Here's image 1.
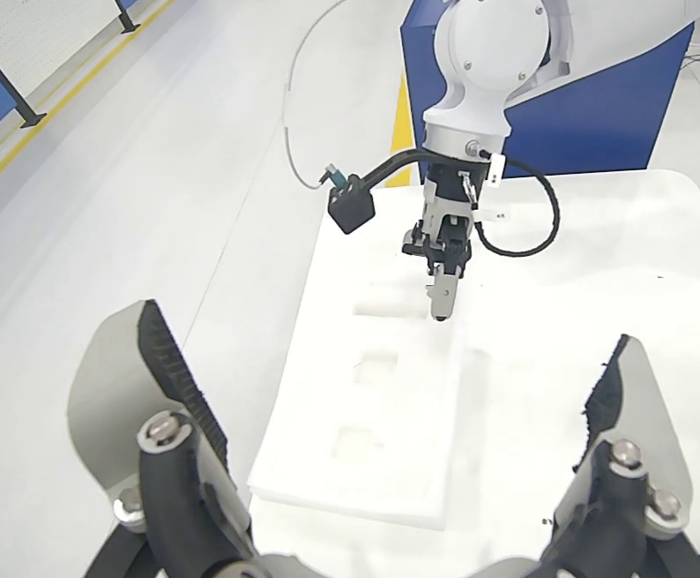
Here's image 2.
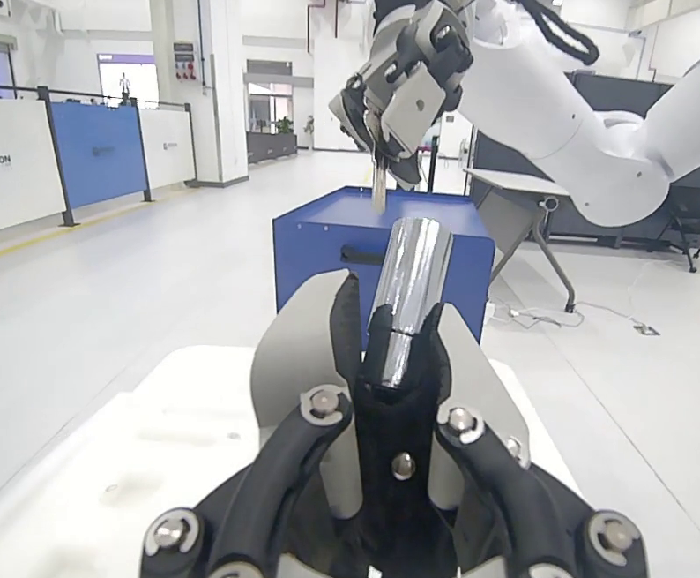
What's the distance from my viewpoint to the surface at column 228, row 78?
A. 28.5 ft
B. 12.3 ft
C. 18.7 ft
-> C
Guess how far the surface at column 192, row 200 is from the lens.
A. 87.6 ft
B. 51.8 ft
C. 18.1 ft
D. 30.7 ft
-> C
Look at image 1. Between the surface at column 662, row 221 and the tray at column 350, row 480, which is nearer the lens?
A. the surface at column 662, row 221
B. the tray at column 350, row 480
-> B
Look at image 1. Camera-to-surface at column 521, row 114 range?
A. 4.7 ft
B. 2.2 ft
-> B
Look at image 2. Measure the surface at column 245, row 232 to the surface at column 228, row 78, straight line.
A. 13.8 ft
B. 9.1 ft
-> B
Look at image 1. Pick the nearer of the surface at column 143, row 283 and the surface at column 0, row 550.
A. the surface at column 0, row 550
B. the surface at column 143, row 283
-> A
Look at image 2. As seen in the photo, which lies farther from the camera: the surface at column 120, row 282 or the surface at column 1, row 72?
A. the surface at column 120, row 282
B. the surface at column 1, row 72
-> B
